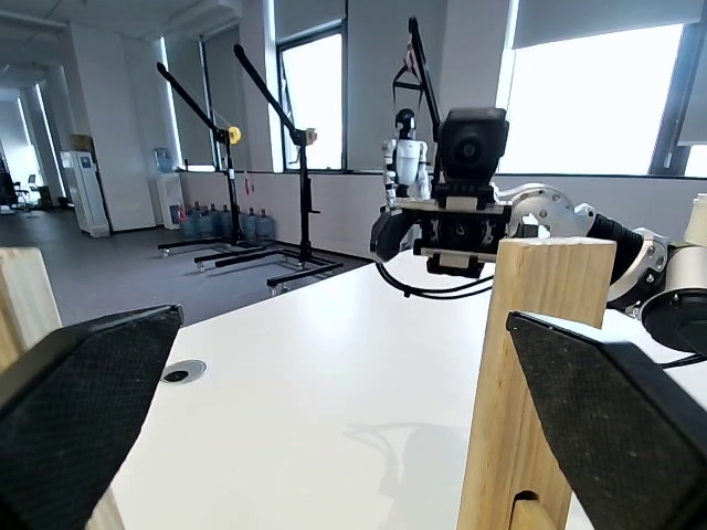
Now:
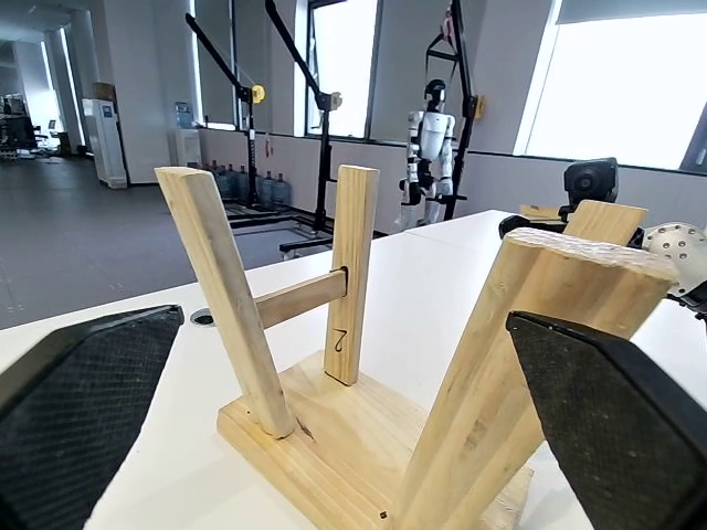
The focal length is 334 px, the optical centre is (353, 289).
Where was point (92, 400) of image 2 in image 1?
on the gripper
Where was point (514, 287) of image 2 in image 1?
moved
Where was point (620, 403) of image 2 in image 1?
on the gripper
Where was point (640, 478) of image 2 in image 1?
on the gripper
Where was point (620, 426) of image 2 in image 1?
on the gripper
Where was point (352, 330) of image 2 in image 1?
moved
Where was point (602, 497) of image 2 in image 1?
on the gripper
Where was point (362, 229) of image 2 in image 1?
moved
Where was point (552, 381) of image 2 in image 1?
on the gripper
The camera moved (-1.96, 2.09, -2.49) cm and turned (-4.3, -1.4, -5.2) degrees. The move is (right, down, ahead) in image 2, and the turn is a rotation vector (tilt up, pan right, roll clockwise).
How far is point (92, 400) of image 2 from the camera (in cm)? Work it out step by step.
Match in image 1: it moves with the camera, so can't triangulate
Depth ≈ 6.6 cm
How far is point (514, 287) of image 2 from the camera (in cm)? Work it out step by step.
Match in image 1: it moved, so can't triangulate
Depth ≈ 12.5 cm
